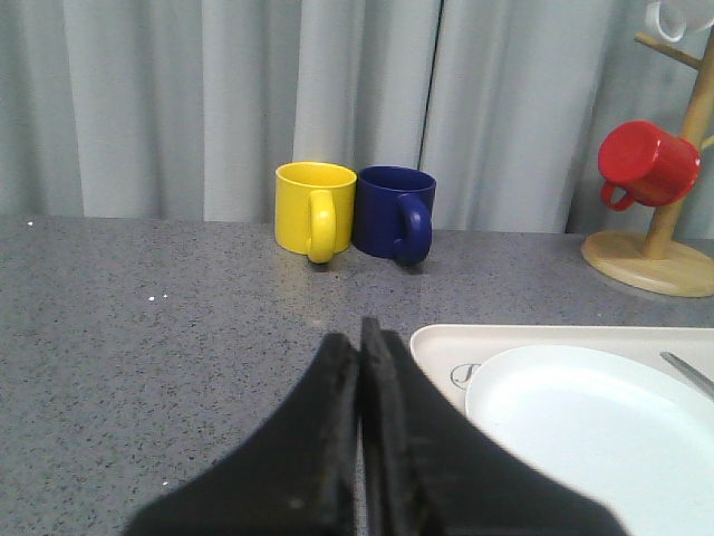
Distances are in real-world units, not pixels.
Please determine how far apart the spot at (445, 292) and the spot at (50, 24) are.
51.0 cm
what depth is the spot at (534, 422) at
38.3 cm
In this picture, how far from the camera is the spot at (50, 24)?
59.6 cm
